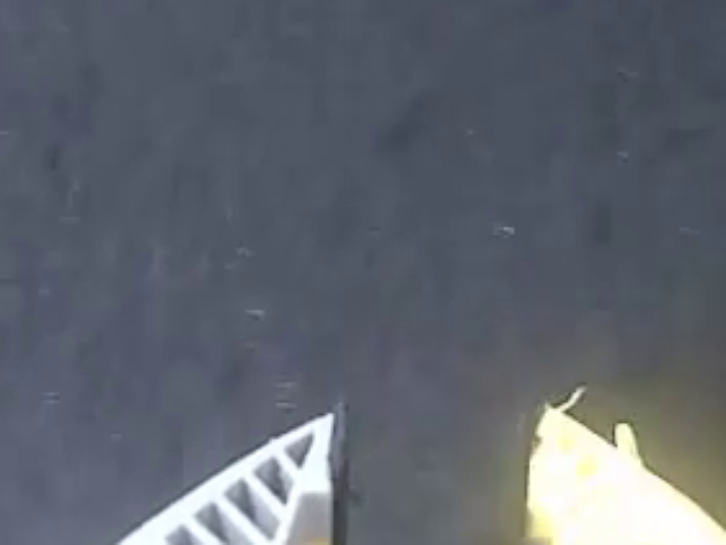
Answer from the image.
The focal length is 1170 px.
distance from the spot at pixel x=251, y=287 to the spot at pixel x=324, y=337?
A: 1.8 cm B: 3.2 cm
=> A: 1.8 cm
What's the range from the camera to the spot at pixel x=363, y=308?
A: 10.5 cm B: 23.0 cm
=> B: 23.0 cm
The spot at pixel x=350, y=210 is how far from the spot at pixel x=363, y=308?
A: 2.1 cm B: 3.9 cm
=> A: 2.1 cm
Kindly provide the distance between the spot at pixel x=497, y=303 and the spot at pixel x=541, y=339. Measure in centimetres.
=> 1.2 cm
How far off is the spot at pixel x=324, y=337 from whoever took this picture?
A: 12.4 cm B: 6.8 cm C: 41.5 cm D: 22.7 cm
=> D: 22.7 cm
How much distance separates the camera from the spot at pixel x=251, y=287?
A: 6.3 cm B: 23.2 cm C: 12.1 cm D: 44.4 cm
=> B: 23.2 cm
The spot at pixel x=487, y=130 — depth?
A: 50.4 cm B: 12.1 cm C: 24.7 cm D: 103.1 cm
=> C: 24.7 cm
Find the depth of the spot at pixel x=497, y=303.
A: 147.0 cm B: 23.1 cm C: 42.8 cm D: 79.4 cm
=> B: 23.1 cm
